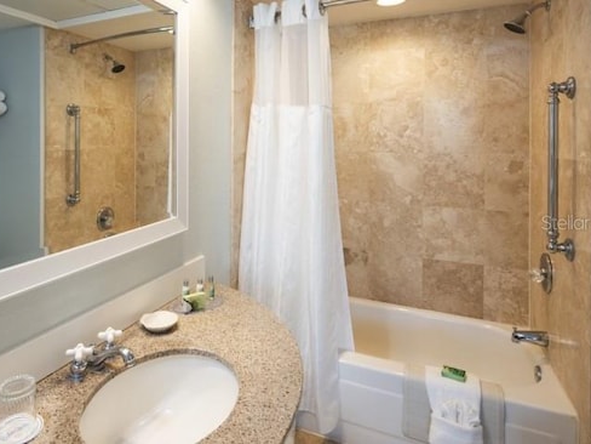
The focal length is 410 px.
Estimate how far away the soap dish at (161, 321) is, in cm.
133.2
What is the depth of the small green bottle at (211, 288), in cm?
161.3
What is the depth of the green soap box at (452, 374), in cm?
174.2
